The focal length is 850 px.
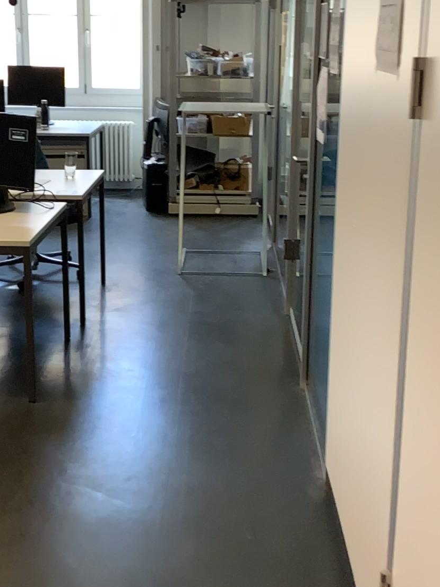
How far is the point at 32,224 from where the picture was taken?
382 cm

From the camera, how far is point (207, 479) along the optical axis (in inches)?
124

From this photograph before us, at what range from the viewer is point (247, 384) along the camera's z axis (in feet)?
13.0

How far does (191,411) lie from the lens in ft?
12.1

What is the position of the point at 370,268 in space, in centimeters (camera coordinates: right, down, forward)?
(39, -7, 223)

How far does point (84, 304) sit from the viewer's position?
4956 millimetres

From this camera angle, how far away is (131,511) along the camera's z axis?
116 inches

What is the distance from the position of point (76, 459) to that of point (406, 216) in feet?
6.24

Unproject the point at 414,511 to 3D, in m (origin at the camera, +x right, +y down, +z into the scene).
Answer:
(0.38, 0.43, 1.72)

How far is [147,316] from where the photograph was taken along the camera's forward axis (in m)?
4.81

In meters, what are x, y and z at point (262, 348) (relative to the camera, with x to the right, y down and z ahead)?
(0.22, 0.28, 4.41)

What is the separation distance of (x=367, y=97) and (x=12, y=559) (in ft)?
5.72

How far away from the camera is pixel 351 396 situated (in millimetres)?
2575

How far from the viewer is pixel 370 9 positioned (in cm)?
232
